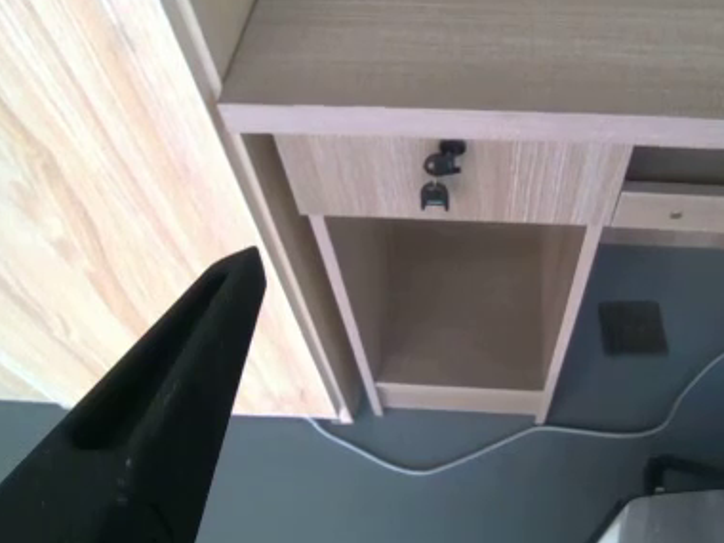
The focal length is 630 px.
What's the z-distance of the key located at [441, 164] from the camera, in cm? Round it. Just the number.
49
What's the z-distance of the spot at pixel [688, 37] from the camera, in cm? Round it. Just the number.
48
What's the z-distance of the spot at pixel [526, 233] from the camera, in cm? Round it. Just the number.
109
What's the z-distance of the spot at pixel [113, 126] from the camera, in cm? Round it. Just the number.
52
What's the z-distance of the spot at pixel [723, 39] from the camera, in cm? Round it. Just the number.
47
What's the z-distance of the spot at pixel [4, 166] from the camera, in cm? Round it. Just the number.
58
